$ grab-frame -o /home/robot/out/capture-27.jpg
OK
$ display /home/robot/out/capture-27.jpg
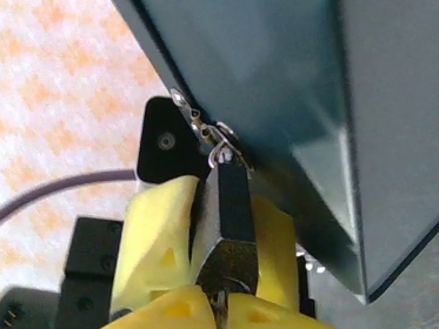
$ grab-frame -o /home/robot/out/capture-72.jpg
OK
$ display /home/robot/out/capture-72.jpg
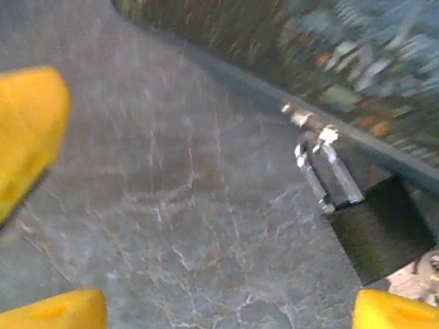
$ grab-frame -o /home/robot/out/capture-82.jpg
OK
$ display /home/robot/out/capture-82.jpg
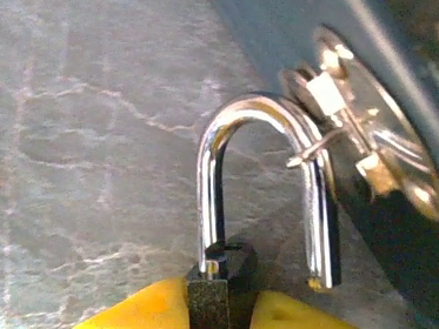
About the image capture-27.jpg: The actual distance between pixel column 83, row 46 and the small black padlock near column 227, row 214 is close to 30.4 inches.
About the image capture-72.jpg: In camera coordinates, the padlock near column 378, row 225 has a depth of 6.3 inches.
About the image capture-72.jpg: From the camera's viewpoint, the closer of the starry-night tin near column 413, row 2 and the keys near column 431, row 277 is the starry-night tin.
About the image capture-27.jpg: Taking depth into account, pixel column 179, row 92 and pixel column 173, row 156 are 3.0 inches apart.
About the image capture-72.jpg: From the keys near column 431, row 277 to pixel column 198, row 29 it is 4.7 inches.
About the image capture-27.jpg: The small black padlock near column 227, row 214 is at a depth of 3.9 inches.
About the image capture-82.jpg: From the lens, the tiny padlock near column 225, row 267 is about 3.1 inches away.
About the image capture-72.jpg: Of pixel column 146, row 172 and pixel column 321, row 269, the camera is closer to pixel column 321, row 269.
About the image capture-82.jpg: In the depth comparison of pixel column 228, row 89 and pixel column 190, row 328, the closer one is pixel column 190, row 328.
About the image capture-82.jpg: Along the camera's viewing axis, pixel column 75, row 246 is 4.3 inches out.
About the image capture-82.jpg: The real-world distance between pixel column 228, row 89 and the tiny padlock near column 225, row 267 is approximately 1.8 inches.
